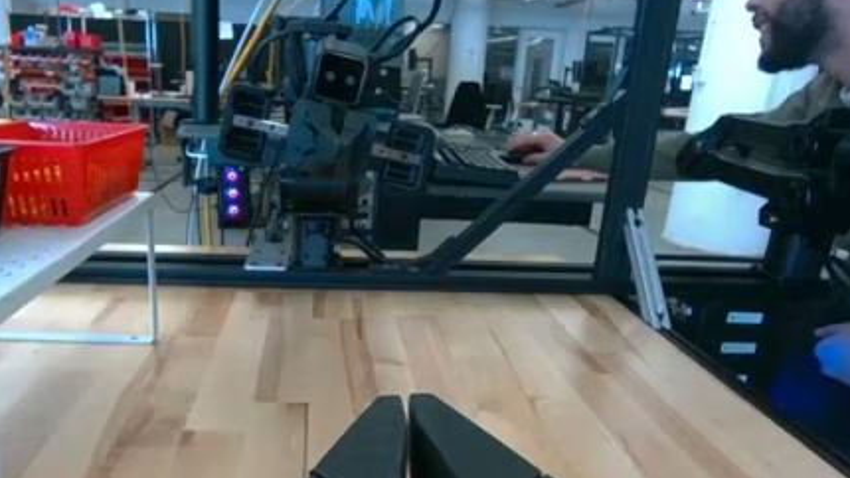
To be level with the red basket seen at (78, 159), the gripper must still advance 12 inches.
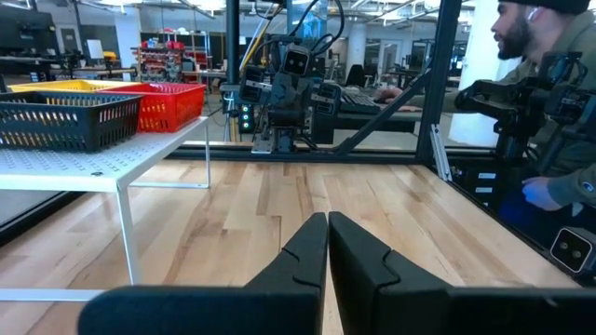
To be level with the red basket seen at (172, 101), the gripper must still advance 12 inches.
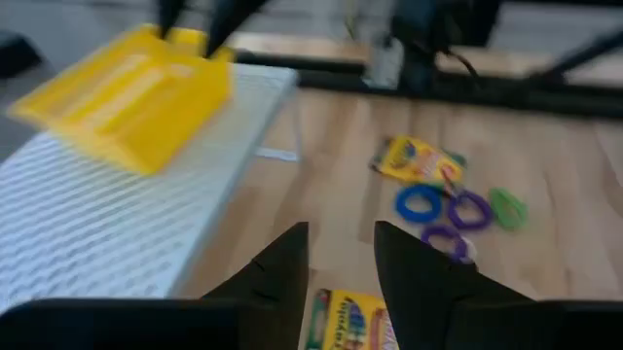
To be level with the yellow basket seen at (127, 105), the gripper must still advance 8 inches.
